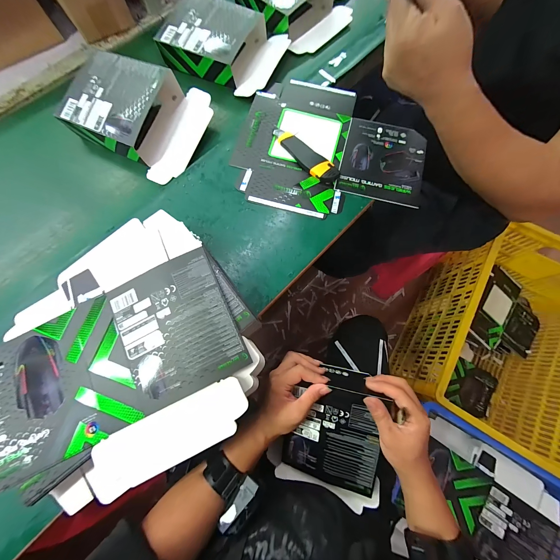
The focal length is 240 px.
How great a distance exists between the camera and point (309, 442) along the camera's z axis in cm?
40.8

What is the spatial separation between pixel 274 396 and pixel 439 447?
627mm

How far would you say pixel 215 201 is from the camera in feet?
1.464

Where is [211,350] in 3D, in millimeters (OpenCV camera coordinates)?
(-91, 94, 317)

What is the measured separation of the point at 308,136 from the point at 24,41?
68.0 centimetres

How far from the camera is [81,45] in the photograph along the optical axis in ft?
1.903

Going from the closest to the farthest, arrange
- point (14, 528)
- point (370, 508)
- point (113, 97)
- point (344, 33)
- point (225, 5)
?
point (14, 528) < point (370, 508) < point (113, 97) < point (225, 5) < point (344, 33)

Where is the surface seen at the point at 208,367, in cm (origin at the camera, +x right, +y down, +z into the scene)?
(-9.3, 11.4, 31.3)

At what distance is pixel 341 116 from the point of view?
495 millimetres

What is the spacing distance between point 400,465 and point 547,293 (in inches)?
45.54

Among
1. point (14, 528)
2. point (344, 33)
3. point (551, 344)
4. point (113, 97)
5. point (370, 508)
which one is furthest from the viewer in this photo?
point (551, 344)

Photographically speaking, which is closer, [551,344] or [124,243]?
[124,243]

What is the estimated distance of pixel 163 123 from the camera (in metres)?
0.492

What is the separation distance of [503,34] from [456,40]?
0.286 meters

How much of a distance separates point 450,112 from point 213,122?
16.82 inches

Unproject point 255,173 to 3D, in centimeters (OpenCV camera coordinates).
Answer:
(-4.7, -20.5, 46.1)

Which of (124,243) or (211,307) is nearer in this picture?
(211,307)

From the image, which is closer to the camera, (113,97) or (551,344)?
(113,97)

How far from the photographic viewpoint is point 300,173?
0.461m

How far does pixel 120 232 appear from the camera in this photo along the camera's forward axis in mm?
375

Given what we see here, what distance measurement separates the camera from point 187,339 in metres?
0.324

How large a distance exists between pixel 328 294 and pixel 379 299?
24.7cm

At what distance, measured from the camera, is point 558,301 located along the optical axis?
956 millimetres
